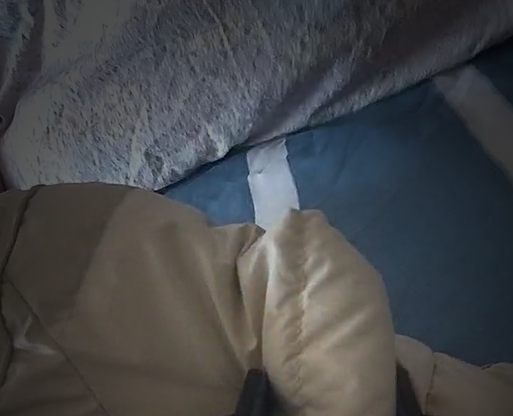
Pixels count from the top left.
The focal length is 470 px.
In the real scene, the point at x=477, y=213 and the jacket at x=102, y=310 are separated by 0.15 metres, point to point.
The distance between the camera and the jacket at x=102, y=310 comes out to 0.12 metres.
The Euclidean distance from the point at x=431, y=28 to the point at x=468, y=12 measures 0.03 metres.
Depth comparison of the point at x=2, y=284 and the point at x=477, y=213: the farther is the point at x=477, y=213.
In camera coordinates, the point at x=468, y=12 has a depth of 0.25 metres.
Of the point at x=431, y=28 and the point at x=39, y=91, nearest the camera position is the point at x=431, y=28.
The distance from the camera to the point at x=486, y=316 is 0.15 metres.
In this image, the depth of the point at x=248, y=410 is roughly 0.09 metres.
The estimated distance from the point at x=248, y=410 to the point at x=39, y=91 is 0.34 metres.
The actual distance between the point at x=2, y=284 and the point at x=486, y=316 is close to 0.16 metres.
